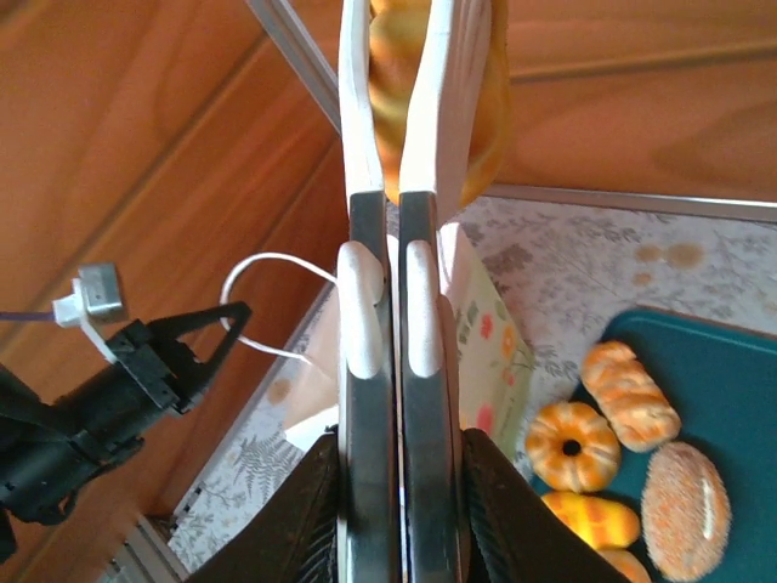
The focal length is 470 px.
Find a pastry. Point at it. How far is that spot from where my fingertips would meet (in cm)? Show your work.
Where the fingertips would meet: pixel (400, 454), depth ≈ 9.6 cm
Pastry: pixel (573, 448), depth ≈ 47.3 cm
Forward = object depth − fingertip depth = 47.3 − 9.6 = 37.7 cm
Right of the fingertips ≈ 18.2 cm
Down from the fingertips ≈ 12.1 cm
Distance = √(forward² + right² + down²) = √(37.7² + 18.2² + 12.1²) = 43.6 cm
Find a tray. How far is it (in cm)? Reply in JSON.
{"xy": [716, 371], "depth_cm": 47.2}
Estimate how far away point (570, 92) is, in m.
0.587
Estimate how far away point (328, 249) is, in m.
0.902
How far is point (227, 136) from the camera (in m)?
0.707
